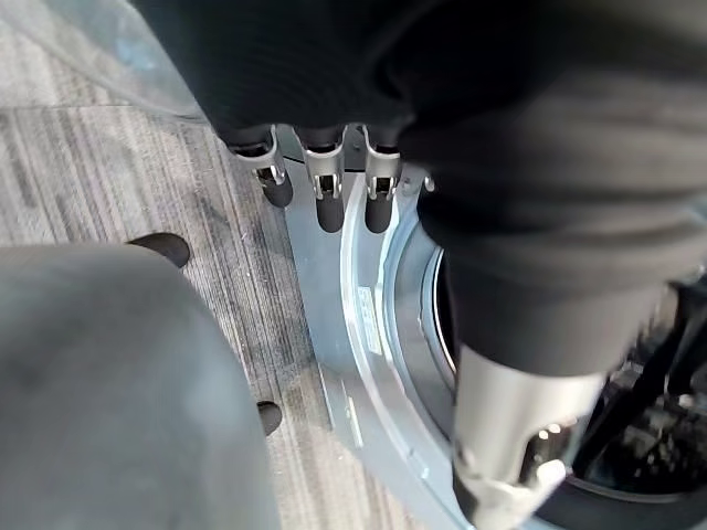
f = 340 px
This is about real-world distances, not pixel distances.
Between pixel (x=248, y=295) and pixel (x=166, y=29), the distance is 56.1 cm.
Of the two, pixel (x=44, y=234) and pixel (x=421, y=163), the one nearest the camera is pixel (x=421, y=163).
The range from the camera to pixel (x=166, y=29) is 6.8 cm.
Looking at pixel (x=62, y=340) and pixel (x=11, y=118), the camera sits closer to pixel (x=62, y=340).
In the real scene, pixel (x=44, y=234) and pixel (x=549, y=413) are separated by 61.7 cm, point to point.
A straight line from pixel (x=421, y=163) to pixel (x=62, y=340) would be 15.4 cm long.
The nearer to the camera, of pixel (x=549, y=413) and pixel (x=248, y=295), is pixel (x=549, y=413).
